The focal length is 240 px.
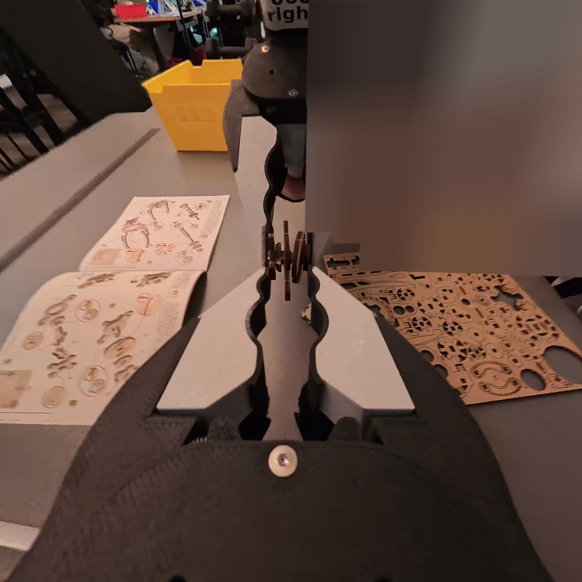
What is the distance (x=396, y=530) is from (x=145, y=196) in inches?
17.41

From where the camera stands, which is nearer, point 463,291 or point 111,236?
point 463,291

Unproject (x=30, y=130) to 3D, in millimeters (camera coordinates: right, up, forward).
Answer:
(-1464, 905, 1374)

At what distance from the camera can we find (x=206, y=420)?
6.3 centimetres

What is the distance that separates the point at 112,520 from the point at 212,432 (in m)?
0.021

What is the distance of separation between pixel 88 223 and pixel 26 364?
208mm

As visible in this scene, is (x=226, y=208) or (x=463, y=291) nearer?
(x=463, y=291)

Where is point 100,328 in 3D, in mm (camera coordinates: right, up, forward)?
(-160, -31, 204)

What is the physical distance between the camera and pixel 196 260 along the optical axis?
270 millimetres

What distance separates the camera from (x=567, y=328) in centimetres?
21.1

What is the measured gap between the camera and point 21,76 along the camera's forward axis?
5.294 feet

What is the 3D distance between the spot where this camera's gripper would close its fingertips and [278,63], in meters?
0.141

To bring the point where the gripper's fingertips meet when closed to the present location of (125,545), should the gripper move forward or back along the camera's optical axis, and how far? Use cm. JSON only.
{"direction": "back", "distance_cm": 11.3}

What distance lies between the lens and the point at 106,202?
1.176ft

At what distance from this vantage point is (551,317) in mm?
218

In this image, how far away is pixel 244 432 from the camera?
16.6 centimetres

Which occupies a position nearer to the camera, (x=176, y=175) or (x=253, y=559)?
(x=253, y=559)

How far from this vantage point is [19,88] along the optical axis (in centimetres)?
166.2

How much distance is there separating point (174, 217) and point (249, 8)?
0.917 metres

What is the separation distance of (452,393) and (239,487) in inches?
2.32

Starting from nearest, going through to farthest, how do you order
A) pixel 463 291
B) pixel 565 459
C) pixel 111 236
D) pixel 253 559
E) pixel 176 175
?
1. pixel 253 559
2. pixel 565 459
3. pixel 463 291
4. pixel 111 236
5. pixel 176 175

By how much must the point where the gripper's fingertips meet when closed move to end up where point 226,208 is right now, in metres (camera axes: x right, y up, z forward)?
(-0.089, 0.101, 0.188)

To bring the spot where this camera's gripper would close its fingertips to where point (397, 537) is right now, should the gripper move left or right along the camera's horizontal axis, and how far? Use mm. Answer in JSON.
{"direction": "right", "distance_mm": 18}

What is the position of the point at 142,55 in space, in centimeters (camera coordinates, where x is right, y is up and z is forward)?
(-203.0, 322.1, 334.1)

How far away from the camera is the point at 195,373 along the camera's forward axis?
73mm

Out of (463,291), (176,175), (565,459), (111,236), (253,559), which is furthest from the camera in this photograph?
(176,175)

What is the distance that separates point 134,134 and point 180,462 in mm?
692
